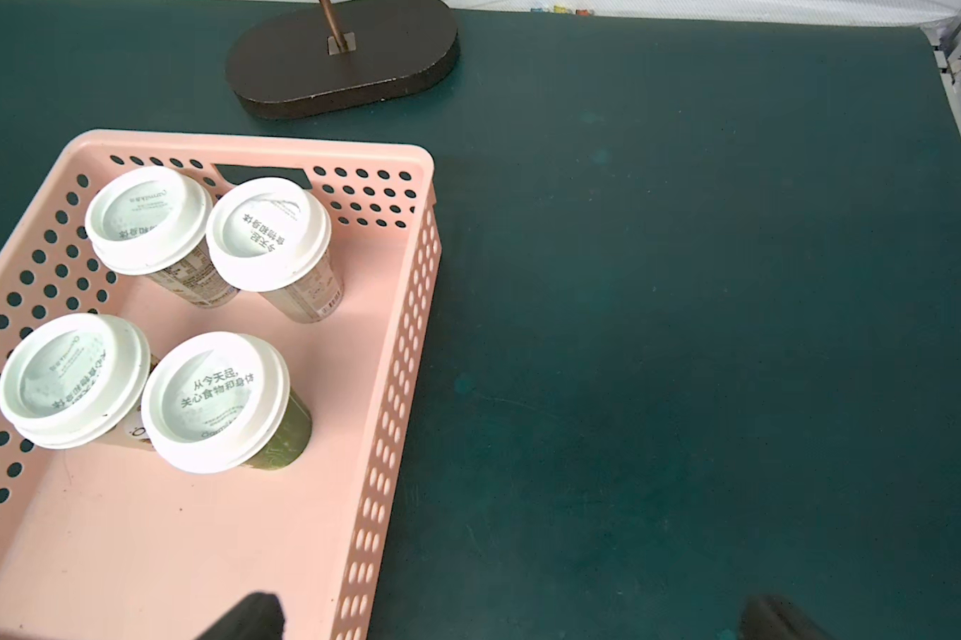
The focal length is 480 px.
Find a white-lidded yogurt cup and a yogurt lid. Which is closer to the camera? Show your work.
White-lidded yogurt cup: pixel (269, 229), depth ≈ 30.1 cm
Yogurt lid: pixel (71, 382), depth ≈ 26.6 cm
Depths: 26.6 < 30.1
Closer: yogurt lid
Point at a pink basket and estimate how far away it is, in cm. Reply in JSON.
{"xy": [19, 573], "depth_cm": 29.3}
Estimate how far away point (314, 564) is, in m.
0.287
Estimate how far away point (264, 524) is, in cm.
29.8
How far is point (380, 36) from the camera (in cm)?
46.0
